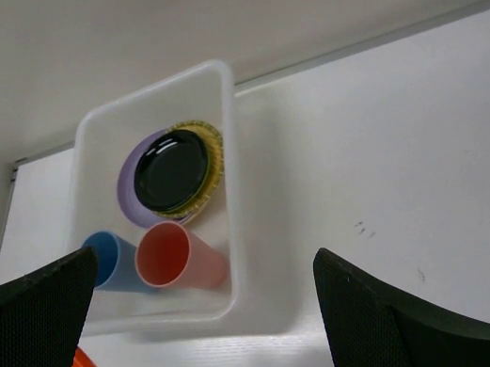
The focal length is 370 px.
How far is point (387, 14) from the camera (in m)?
0.56
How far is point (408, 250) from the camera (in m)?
0.46
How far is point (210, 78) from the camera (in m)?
0.57
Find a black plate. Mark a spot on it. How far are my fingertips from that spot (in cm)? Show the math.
Where the fingertips would meet: at (204, 254), depth ≈ 14.9 cm
Black plate: at (171, 169), depth ≈ 62.3 cm
Ahead = object depth - fingertip depth = 62.3 - 14.9 = 47.4 cm
Right of the fingertips ≈ -7.4 cm
Down from the fingertips ≈ -8.2 cm
Straight-line distance = √(ahead² + right² + down²) = √(47.4² + (-7.4)² + (-8.2)²) = 48.7 cm
